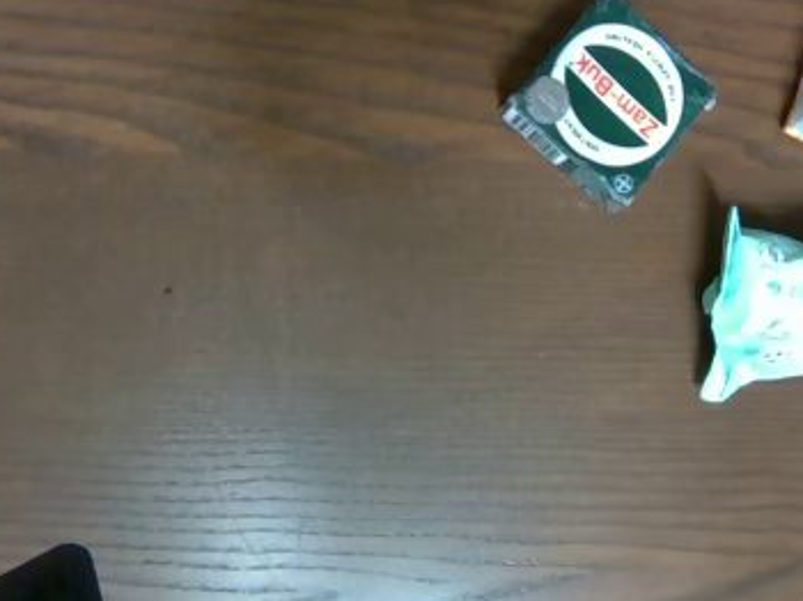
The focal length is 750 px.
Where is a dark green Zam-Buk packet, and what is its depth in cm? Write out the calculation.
Location: (613, 97)
Endpoints: (557, 164), (665, 42)
Size in pixels = √((665 − 557)² + (164 − 42)²) = 163 px
Actual size ≈ 6.5 cm
Distance from the camera = focal length × actual size ÷ size in pixels = 750 × 6.5 ÷ 163 = 29.9 cm
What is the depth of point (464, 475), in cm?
32.2
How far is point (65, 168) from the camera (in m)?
0.290
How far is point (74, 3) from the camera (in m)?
0.287
